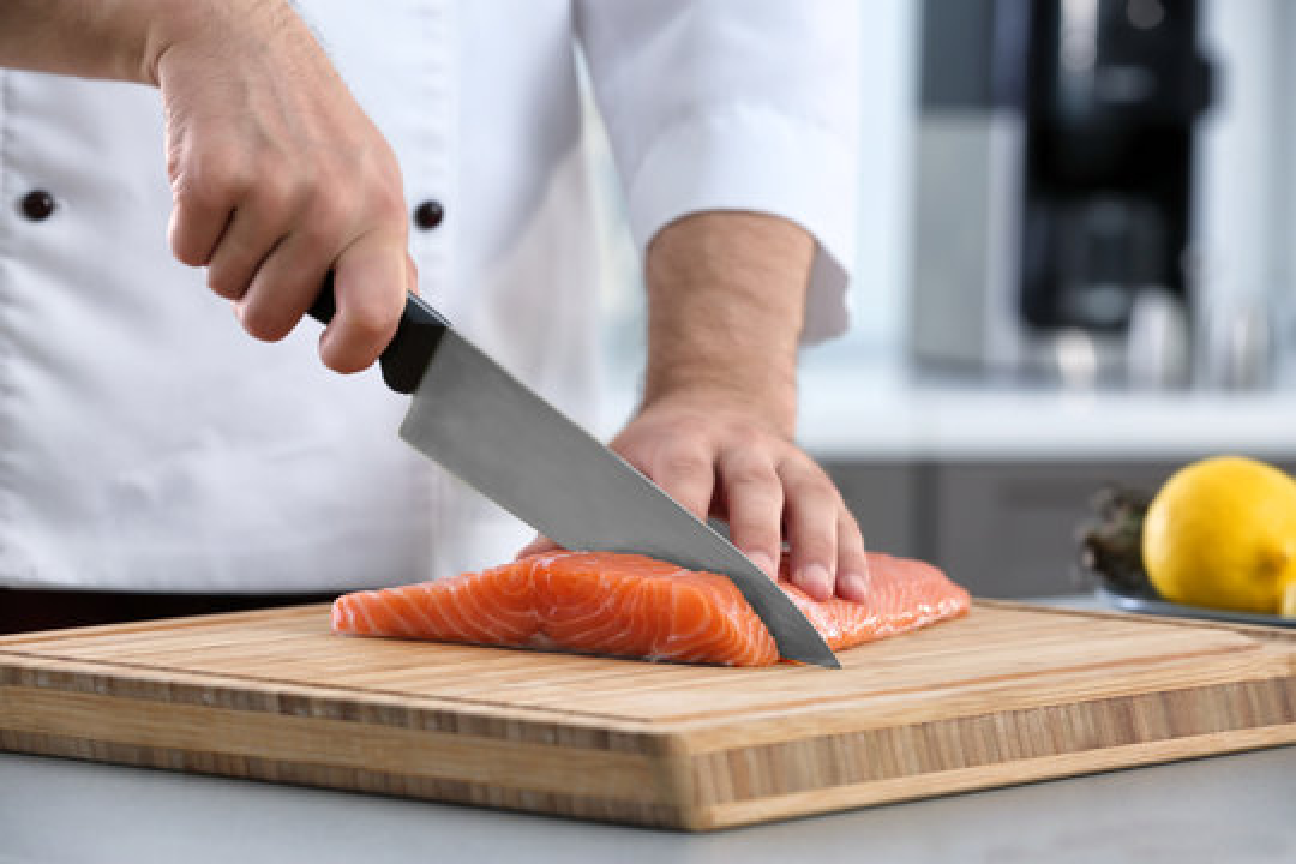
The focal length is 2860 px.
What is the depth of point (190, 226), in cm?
114.1
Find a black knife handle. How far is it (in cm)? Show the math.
Position in the image: (402, 344)
Endpoints: (320, 296), (430, 356)
Size in the image = √((430 − 320)² + (356 − 296)²) = 125 px
True size ≈ 5.3 cm
Distance from the camera = focal length × true size / size in the image = 2860 × 5.3 / 125 = 121.3 cm
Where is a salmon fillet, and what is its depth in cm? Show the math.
Position in the image: (637, 610)
Endpoints: (334, 610), (968, 606)
Size in the image = √((968 − 334)² + (610 − 606)²) = 634 px
True size ≈ 26.8 cm
Distance from the camera = focal length × true size / size in the image = 2860 × 26.8 / 634 = 120.9 cm
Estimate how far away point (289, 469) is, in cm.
142.9
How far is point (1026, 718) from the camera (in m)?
1.106
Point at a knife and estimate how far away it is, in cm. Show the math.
Position in the image: (555, 469)
Endpoints: (315, 301), (838, 666)
Size in the image = √((838 − 315)² + (666 − 301)²) = 638 px
True size ≈ 27.7 cm
Distance from the camera = focal length × true size / size in the image = 2860 × 27.7 / 638 = 124.2 cm
